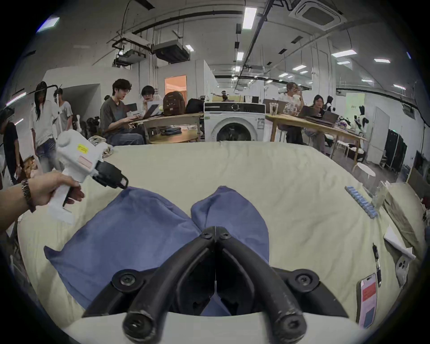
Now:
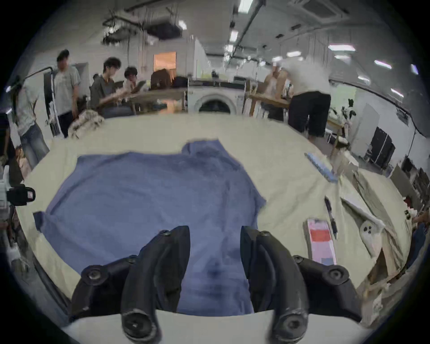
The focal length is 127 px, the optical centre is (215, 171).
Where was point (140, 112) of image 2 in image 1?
[153, 137]
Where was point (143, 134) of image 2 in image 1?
[157, 175]
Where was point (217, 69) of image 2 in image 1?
[226, 90]
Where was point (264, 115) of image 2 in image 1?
[282, 135]
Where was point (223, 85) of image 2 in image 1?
[241, 108]
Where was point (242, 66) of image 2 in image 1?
[250, 85]
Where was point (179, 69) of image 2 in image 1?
[190, 91]
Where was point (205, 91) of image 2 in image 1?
[223, 116]
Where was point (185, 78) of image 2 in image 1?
[199, 101]
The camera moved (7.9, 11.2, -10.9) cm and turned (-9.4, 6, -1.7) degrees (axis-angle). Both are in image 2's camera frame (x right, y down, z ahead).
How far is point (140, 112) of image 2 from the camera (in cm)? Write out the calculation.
In image 1: (153, 137)
Lens distortion: too large to triangulate
Depth ≈ 156.9 cm
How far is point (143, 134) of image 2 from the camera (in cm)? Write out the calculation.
In image 1: (157, 175)
Lens distortion: too large to triangulate
Depth ≈ 54.0 cm
